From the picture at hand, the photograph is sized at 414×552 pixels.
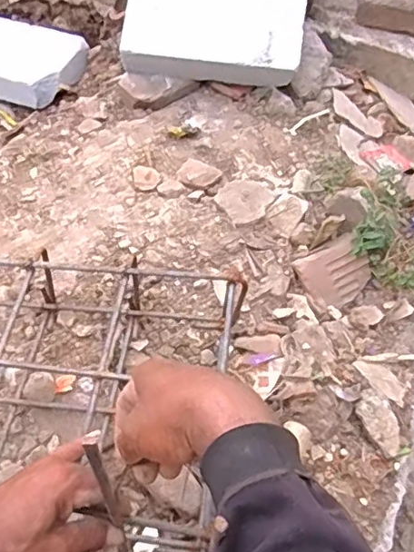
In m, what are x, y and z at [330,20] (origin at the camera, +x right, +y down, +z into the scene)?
(0.267, -0.551, 1.219)

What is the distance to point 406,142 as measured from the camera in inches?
41.54

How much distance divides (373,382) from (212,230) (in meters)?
0.32

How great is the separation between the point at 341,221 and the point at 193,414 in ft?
2.02

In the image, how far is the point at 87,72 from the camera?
1.32m

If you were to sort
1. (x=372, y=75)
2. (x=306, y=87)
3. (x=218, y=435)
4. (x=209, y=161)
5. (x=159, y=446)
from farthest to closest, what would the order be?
1. (x=372, y=75)
2. (x=306, y=87)
3. (x=209, y=161)
4. (x=159, y=446)
5. (x=218, y=435)

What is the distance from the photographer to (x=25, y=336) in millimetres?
735

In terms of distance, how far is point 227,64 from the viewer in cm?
99.6

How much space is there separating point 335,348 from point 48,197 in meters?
0.51

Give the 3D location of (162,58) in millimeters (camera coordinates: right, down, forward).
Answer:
(-78, -387, 1000)

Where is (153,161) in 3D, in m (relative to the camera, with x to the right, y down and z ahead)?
(-0.088, -0.190, 0.935)

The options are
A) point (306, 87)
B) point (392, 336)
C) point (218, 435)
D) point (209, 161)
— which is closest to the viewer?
point (218, 435)

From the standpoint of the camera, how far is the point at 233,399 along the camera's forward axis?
341 millimetres

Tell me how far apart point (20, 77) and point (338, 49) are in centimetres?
71.3

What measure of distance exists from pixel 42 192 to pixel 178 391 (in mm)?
674

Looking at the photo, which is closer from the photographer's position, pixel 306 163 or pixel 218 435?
pixel 218 435

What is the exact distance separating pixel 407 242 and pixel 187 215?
0.35 m

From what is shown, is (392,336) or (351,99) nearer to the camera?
(392,336)

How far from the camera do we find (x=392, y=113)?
3.584ft

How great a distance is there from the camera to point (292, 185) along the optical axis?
95.9cm

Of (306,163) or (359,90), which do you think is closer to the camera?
(306,163)

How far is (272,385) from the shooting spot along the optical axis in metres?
0.75

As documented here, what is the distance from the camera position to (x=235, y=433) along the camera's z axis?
0.32 meters
